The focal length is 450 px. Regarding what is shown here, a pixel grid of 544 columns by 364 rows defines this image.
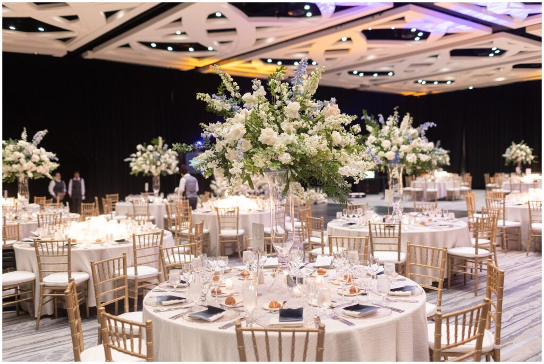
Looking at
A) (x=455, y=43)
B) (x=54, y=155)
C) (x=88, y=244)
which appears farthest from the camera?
(x=455, y=43)

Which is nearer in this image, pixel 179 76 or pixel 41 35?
pixel 41 35

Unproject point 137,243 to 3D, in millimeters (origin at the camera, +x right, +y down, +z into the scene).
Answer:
(-1707, 785, 5738)

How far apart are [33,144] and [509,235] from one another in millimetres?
9051

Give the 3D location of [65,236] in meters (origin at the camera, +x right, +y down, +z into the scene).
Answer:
(-2.53, 0.67, 5.54)

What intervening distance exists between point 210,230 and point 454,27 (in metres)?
8.13

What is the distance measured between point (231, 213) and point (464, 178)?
14148 mm

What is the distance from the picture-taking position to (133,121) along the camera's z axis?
48.2 ft

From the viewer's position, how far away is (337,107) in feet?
10.1

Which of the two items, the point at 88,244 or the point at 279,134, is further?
the point at 88,244

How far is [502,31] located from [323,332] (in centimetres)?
1239

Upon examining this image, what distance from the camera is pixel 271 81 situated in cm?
312

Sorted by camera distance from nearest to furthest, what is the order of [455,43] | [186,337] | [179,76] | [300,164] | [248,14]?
[186,337] < [300,164] < [248,14] < [455,43] < [179,76]

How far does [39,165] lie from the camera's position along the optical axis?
8.31 metres

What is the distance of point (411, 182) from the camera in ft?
58.3

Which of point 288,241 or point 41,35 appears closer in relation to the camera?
point 288,241

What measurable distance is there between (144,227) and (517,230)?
6693 mm

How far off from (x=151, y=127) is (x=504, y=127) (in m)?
16.6

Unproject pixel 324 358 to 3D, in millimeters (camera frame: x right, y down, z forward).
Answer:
(287, 961, 2455)

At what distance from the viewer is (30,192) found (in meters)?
13.0

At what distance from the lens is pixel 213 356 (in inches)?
97.9

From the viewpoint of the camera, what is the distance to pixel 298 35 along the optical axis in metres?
12.0

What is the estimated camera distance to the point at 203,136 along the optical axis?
3229 mm
